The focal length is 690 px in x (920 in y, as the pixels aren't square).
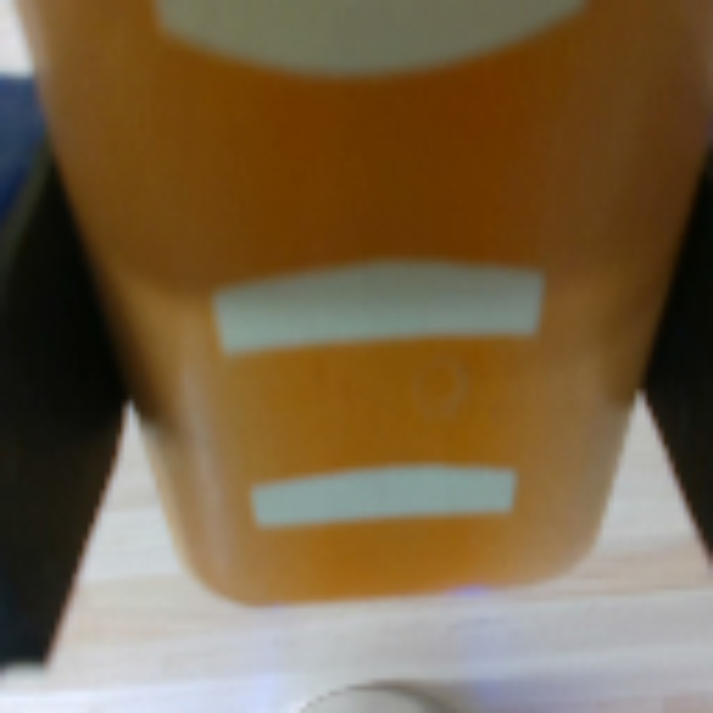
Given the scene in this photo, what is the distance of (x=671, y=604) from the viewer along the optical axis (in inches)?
14.58

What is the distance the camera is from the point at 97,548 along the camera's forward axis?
0.35m

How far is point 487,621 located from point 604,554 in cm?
6.9

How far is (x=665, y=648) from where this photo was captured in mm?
389

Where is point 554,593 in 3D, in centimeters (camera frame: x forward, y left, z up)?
(36.7, -10.4, -9.5)

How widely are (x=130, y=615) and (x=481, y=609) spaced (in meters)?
0.19

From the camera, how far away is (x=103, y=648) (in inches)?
15.36

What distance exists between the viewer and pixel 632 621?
377 mm

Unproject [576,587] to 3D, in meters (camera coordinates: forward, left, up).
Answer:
(0.365, -0.115, -0.092)

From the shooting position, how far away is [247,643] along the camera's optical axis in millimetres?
387

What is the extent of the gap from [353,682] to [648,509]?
18.0cm

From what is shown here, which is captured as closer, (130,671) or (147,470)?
(147,470)

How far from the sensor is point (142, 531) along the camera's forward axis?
0.35 m

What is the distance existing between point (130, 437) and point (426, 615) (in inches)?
6.78

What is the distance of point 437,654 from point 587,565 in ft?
0.31

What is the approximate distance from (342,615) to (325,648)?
2.4cm

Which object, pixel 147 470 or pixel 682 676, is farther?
pixel 682 676

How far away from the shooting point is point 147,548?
35.2 centimetres

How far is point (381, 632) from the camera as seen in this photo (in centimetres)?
38.3

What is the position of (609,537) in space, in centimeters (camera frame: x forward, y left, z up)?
(34.7, -12.6, -6.9)
